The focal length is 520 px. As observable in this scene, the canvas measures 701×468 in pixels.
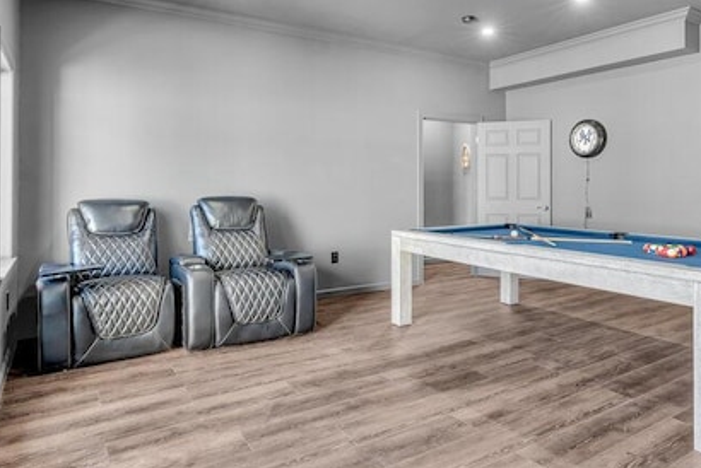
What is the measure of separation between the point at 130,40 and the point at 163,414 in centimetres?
311

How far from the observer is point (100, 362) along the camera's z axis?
3626 millimetres

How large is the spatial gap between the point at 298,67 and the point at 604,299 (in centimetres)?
381

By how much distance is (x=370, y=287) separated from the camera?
5753mm

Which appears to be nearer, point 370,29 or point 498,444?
point 498,444

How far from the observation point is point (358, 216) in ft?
18.5

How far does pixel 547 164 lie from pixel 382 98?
2.13 meters

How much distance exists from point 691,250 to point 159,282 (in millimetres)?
3466

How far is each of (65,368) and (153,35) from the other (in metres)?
2.73

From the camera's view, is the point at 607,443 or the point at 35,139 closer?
the point at 607,443

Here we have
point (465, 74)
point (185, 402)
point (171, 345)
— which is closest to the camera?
point (185, 402)

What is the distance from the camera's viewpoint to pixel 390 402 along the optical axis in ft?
9.49

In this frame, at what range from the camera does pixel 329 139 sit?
5405 millimetres

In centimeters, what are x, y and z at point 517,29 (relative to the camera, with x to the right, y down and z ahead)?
(171, -209, 508)

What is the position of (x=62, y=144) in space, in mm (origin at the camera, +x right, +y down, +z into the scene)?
(-2241, -717, 4205)

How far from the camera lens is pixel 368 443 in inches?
97.2

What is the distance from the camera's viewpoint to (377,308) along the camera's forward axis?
197 inches

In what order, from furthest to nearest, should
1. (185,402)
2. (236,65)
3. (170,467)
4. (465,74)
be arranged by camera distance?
1. (465,74)
2. (236,65)
3. (185,402)
4. (170,467)

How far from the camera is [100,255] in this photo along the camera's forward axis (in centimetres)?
396

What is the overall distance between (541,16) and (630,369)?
10.5 ft

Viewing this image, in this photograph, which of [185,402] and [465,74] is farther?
[465,74]

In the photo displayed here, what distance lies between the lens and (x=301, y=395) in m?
3.02

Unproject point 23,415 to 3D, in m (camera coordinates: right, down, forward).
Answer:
(-1.65, 0.91, 2.88)
